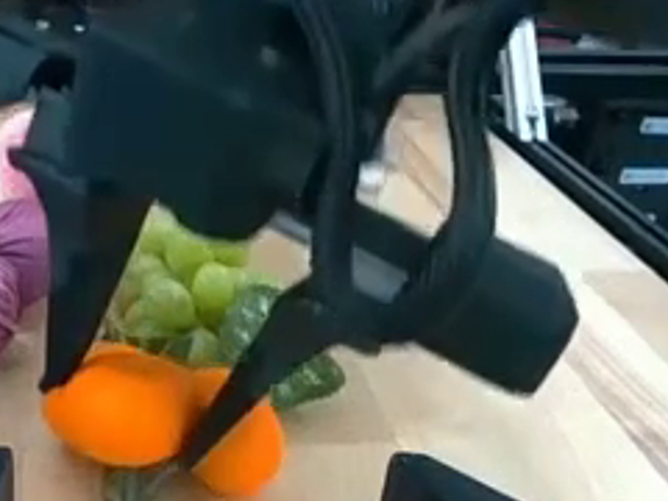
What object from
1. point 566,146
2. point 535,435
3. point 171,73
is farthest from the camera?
point 566,146

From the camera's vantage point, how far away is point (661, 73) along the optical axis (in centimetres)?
82.1

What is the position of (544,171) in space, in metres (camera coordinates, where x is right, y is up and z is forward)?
(0.132, 0.050, 0.651)

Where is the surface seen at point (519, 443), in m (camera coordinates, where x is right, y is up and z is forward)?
(0.069, -0.075, 0.365)

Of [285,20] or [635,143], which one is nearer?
[285,20]

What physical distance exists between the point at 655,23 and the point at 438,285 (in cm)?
7.2

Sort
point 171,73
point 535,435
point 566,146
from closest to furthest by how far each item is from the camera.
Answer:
point 171,73 < point 535,435 < point 566,146

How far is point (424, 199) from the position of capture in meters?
0.579

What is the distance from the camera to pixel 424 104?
756 millimetres

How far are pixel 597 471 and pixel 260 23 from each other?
224 millimetres

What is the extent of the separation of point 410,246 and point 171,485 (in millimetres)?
128

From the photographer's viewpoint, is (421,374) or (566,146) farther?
(566,146)

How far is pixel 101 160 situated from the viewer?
20.4 cm

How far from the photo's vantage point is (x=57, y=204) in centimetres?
25.7

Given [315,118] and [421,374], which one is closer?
[315,118]

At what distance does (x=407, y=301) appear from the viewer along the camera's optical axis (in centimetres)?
23.1

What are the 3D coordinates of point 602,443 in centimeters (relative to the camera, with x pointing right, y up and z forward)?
(10.0, -7.6, 37.4)

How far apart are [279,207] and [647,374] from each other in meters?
0.273

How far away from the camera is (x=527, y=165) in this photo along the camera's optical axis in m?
0.653

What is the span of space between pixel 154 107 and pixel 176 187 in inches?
0.72

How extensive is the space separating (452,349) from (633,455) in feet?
0.531

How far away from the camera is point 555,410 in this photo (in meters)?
0.390

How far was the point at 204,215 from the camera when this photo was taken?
0.667ft
